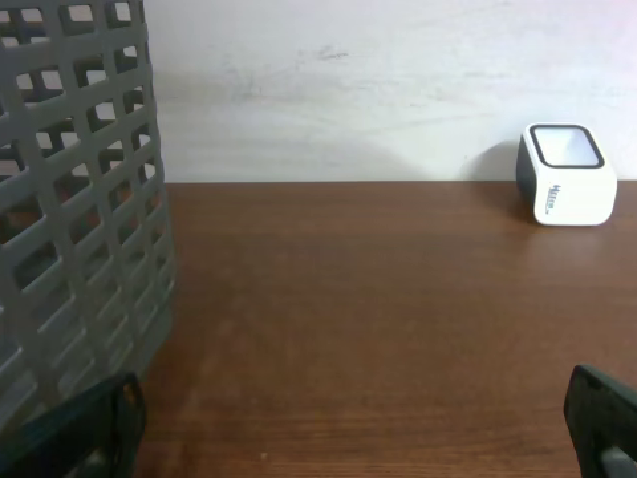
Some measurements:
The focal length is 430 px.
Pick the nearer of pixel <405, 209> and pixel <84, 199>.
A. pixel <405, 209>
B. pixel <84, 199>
B. pixel <84, 199>
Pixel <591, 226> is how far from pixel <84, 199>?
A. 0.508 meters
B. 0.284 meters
A. 0.508 meters
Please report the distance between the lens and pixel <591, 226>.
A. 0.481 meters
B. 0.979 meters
A. 0.481 meters
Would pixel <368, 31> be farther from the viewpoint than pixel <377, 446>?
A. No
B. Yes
B. Yes
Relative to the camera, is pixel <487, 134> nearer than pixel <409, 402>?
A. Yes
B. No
B. No
